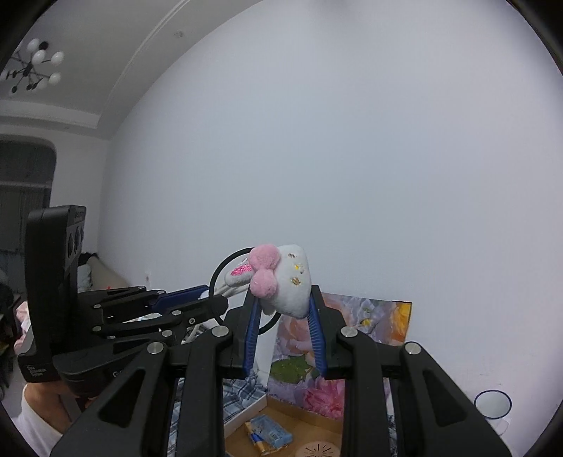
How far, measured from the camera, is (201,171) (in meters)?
0.75

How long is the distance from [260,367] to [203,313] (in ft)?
1.75

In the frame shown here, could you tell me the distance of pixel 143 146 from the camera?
46.29 inches

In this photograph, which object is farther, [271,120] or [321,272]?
[271,120]

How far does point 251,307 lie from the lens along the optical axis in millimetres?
93

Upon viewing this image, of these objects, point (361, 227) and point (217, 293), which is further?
point (361, 227)

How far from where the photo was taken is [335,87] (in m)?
0.47

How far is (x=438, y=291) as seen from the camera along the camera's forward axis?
13.07 inches

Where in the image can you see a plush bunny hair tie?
(287, 281)

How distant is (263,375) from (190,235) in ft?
1.79

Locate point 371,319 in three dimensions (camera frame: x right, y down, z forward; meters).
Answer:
(0.180, 0.169, 0.379)

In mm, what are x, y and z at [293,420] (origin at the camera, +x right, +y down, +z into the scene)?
(28, 401, 337)

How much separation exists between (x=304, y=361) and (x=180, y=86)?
57.69 inches

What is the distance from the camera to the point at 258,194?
1.935 ft

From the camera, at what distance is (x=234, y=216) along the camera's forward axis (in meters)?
0.63

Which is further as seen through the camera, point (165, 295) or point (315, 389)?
point (315, 389)

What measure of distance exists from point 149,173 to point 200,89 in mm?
560

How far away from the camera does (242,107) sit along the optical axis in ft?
2.15
